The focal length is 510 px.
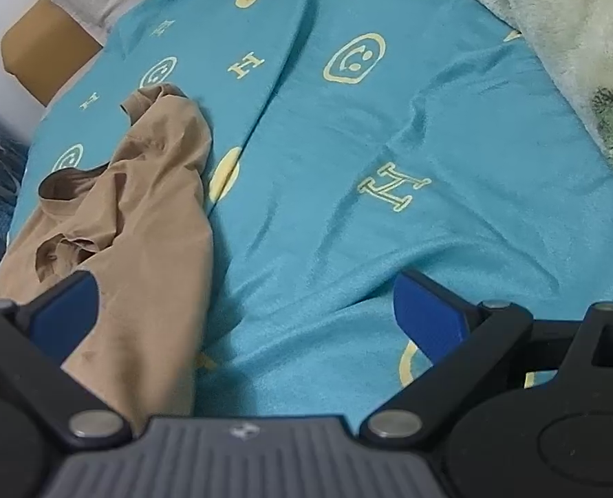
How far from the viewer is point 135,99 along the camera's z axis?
54.5 cm

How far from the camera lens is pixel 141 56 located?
2.694ft

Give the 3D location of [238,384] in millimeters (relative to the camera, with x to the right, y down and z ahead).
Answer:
(-42, 88, 319)

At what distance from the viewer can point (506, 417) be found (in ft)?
0.21

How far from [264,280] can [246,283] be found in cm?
1.4

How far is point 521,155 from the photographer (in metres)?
0.32

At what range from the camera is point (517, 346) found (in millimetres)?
83

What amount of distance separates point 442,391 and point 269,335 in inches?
10.11

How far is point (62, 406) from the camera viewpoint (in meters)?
0.06

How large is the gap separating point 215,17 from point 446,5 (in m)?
0.44

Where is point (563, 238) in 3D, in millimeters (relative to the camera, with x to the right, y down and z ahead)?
(152, -1, 277)

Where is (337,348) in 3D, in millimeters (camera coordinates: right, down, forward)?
(19, 59, 300)

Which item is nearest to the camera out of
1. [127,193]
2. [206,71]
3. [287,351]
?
[287,351]

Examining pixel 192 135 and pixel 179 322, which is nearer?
pixel 179 322

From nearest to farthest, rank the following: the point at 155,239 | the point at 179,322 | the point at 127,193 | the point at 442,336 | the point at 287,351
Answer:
the point at 442,336 → the point at 287,351 → the point at 179,322 → the point at 155,239 → the point at 127,193

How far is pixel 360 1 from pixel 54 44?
84.5 centimetres

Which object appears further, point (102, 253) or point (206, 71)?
point (206, 71)

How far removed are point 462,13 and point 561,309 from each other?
0.30 metres

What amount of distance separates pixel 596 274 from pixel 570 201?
0.06 metres

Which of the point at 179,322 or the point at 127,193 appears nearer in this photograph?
the point at 179,322

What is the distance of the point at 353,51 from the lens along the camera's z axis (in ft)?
1.69

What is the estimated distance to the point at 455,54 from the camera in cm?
40.7

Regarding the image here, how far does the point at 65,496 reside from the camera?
47 mm
